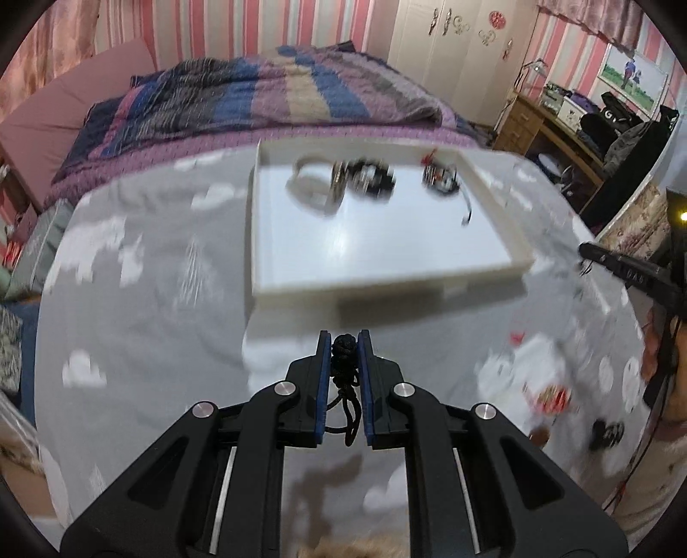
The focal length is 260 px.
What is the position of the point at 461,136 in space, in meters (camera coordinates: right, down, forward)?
(0.571, -0.664, 1.063)

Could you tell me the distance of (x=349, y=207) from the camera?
311mm

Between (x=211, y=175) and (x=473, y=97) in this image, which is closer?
(x=211, y=175)

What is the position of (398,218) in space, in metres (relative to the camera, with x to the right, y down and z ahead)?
(0.067, -0.068, 0.314)

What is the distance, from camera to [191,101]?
95.5 cm

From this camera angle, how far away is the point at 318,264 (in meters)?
0.261

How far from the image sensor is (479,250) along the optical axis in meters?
0.308

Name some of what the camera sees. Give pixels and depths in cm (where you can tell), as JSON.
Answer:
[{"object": "white tray", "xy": [387, 286], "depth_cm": 23.3}, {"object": "knotted black cord", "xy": [344, 350]}, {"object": "white band", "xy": [309, 189]}, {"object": "red-and-black bracelet", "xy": [442, 178]}, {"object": "grey patterned bedspread", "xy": [150, 326], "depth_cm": 19.8}]

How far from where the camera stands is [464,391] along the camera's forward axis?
0.684 ft

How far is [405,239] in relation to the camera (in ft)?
0.973

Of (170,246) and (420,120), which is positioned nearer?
(170,246)

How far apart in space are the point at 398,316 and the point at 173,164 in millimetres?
384

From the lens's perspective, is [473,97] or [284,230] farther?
[473,97]

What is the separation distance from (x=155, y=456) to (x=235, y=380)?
0.530 ft

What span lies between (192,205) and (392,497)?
36.9 cm

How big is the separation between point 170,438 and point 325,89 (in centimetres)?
139.8

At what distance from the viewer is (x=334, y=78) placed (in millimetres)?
1201

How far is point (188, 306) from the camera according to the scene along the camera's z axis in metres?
0.216
